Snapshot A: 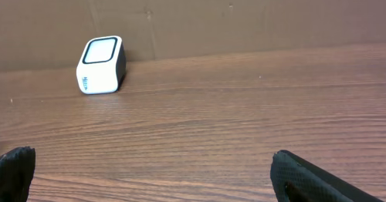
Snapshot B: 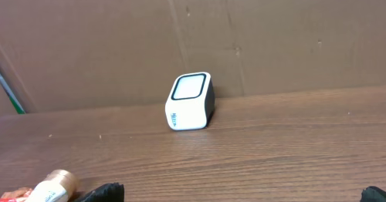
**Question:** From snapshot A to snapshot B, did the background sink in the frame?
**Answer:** Yes.

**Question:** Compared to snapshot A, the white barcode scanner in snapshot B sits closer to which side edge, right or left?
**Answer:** Right.

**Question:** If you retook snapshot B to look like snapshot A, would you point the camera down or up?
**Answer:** Down.

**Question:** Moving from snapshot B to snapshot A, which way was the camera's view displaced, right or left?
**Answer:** Right.

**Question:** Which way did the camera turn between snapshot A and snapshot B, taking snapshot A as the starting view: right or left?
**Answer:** Left.

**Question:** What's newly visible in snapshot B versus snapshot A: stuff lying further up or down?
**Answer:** Up.

